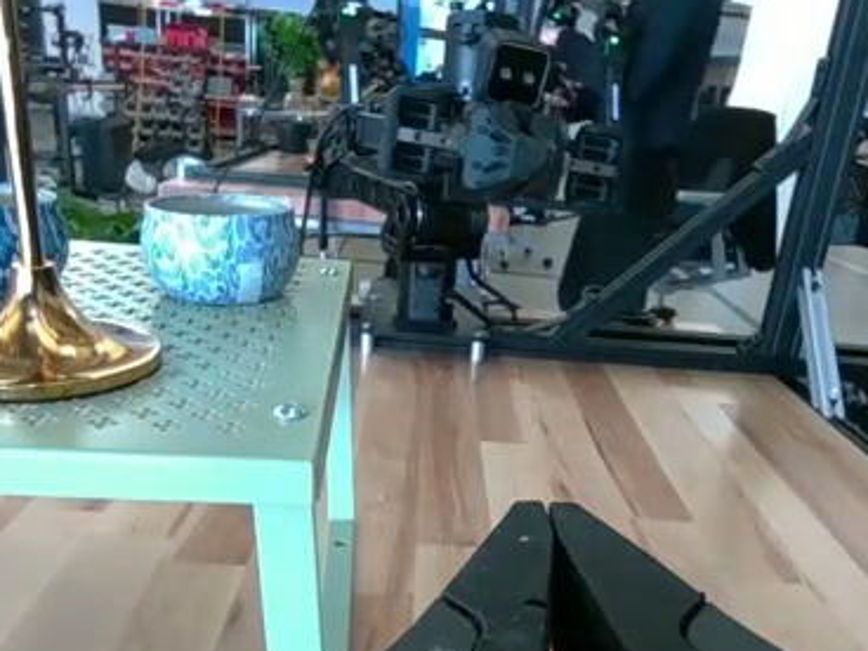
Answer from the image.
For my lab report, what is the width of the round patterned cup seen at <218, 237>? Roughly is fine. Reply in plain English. The width of the round patterned cup seen at <218, 237> is 59mm.
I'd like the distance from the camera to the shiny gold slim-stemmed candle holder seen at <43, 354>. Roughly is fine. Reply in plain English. The photo places the shiny gold slim-stemmed candle holder seen at <43, 354> at a depth of 204mm.
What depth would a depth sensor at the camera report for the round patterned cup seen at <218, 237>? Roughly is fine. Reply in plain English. The photo places the round patterned cup seen at <218, 237> at a depth of 286mm.
